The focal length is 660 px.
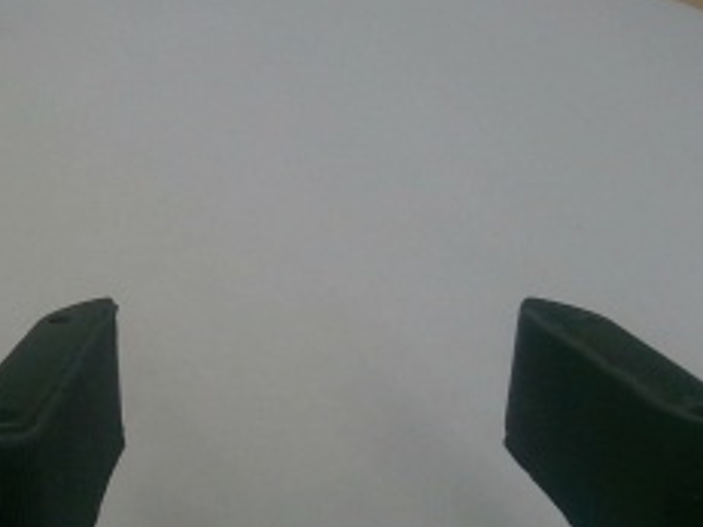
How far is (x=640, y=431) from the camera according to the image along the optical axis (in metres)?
0.079

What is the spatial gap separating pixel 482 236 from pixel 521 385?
0.143 metres

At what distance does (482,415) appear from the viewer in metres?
0.185

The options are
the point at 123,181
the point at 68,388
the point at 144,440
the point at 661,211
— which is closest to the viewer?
the point at 68,388

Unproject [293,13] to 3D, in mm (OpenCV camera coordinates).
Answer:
(-31, -128, 346)

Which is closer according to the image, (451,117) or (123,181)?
(123,181)

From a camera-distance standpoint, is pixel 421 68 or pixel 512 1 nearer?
pixel 421 68

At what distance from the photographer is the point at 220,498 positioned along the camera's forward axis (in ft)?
0.503

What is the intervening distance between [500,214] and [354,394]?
0.100 meters

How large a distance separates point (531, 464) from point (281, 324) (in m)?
0.109

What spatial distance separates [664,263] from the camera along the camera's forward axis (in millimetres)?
244

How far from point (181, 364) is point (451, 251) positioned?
3.97 inches

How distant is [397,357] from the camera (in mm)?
194

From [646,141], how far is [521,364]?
23.2 centimetres

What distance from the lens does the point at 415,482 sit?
0.166m

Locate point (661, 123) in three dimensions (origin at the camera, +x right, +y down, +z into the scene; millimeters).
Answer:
(131, -60, 314)

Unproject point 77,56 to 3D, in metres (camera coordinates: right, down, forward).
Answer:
(-0.124, -0.094, 0.290)

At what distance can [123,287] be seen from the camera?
0.196 metres

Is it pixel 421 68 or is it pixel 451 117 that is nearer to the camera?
pixel 451 117

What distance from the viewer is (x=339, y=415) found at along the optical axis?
0.579 feet

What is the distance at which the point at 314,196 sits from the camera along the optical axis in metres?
0.241

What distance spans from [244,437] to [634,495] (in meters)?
0.107

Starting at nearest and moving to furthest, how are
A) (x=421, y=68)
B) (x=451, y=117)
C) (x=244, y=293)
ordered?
1. (x=244, y=293)
2. (x=451, y=117)
3. (x=421, y=68)
